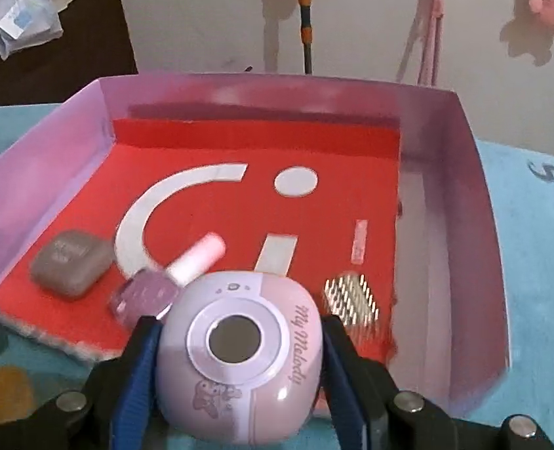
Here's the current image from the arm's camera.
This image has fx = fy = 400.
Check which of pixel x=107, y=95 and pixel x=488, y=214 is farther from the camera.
pixel x=107, y=95
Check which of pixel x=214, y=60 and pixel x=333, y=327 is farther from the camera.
pixel x=214, y=60
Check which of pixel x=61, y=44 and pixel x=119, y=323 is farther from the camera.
pixel x=61, y=44
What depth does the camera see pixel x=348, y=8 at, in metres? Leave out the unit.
1.085
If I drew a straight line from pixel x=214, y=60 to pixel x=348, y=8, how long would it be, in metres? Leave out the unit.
0.509
